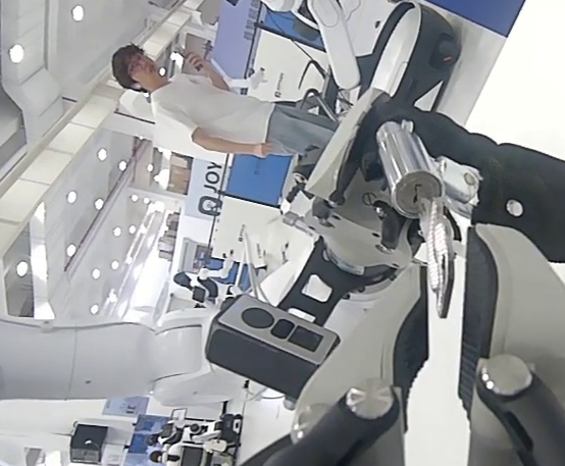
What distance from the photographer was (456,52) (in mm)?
2169

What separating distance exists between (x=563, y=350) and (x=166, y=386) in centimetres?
56.0

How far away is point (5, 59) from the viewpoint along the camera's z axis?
549.7cm

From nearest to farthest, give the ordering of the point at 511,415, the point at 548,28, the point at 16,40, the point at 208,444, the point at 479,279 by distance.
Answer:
the point at 511,415, the point at 479,279, the point at 548,28, the point at 208,444, the point at 16,40

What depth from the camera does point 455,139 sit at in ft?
0.772

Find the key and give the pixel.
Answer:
(435, 241)

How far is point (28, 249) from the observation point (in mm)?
5628

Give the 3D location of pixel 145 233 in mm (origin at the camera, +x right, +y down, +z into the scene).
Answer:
(-1514, 7, 6174)

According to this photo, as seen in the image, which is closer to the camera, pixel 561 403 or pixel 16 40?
pixel 561 403

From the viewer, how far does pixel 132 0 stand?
6795 millimetres

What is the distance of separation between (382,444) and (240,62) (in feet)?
13.919

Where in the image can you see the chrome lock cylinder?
(397, 154)

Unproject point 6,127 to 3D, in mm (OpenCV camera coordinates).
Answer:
(-2698, -1040, 5670)

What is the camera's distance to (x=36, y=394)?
58.2 cm

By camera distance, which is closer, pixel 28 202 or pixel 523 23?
pixel 523 23

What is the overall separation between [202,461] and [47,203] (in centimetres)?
332.3

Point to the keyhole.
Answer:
(415, 191)

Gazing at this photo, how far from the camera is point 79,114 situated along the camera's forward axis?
249.57 inches

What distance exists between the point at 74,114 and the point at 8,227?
1647 mm

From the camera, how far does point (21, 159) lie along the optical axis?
5857mm
